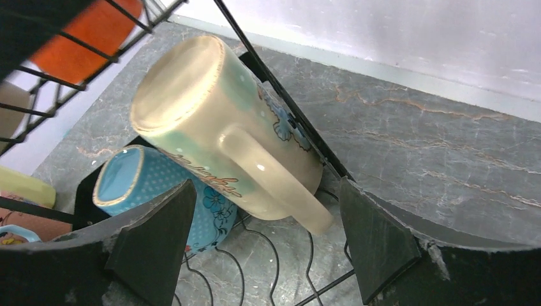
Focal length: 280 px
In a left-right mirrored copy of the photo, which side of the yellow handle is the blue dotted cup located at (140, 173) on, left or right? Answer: Right.
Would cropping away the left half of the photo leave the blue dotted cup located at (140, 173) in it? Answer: No.
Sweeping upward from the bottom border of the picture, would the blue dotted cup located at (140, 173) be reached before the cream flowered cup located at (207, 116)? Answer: Yes.
